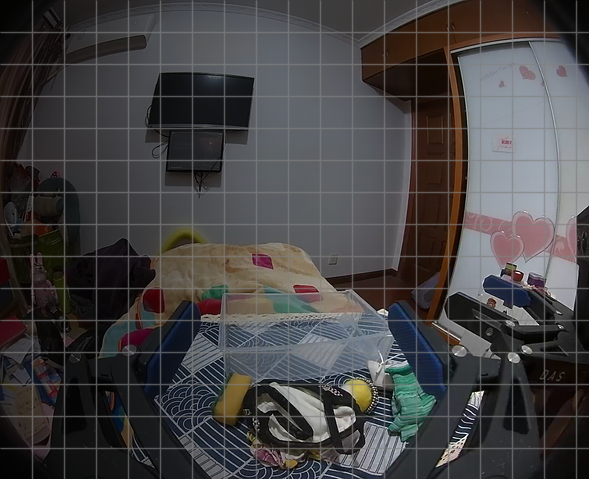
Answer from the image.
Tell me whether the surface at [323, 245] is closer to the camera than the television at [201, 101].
No.
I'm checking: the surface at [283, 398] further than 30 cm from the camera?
No.
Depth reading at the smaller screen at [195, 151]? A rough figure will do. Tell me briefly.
Roughly 134 cm.
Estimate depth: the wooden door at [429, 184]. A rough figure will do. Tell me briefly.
It's 192 cm away.
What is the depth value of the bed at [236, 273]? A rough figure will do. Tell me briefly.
The depth is 78 cm.
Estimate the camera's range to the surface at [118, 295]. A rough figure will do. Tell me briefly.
Roughly 56 cm.
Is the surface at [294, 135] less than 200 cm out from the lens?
Yes.
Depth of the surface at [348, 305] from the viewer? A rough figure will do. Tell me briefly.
45 cm, roughly.
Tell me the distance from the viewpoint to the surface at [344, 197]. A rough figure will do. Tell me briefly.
I'd estimate 198 cm.
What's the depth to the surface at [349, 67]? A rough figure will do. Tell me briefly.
169 cm or so.
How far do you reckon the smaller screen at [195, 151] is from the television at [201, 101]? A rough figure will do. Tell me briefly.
Around 37 cm, point to point.
